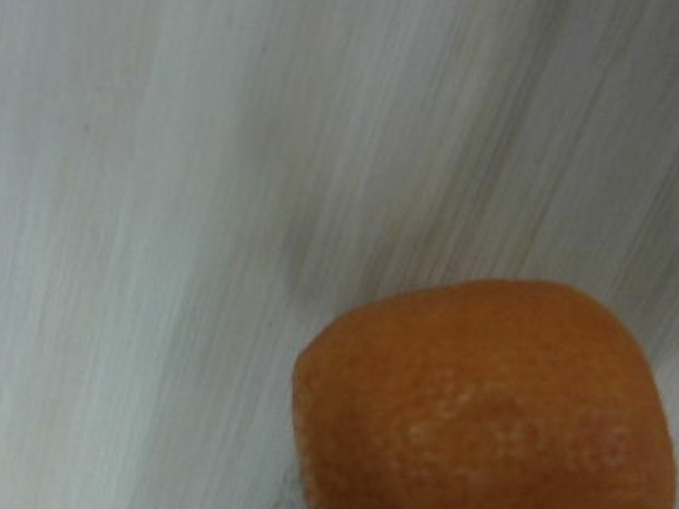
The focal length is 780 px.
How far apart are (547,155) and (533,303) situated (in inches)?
1.45

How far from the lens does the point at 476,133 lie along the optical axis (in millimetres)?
171

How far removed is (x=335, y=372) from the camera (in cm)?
14.8

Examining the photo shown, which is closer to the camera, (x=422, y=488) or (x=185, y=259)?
(x=422, y=488)

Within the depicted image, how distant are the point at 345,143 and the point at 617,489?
90 millimetres

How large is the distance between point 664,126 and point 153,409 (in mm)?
141

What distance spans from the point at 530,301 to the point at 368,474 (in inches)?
1.89

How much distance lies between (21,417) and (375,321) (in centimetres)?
10.8

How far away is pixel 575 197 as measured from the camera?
6.94 inches

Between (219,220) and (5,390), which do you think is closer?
(219,220)

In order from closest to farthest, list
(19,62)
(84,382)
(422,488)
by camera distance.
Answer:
(422,488) → (19,62) → (84,382)

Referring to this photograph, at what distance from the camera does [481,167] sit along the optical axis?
0.174 m

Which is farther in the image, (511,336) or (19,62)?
(19,62)

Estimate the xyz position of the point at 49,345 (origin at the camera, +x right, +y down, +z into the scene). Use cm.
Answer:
(-7.3, 2.3, 19.6)

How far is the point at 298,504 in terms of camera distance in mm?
212

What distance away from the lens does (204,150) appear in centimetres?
17.5

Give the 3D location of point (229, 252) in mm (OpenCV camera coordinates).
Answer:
(-26, 0, 184)

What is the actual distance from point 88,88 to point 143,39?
17mm

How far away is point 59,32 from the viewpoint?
16.6 centimetres

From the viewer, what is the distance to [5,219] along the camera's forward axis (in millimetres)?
183

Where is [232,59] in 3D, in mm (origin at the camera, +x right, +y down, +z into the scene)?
(-23, -42, 167)

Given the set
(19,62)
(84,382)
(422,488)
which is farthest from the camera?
(84,382)

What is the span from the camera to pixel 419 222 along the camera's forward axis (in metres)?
0.180
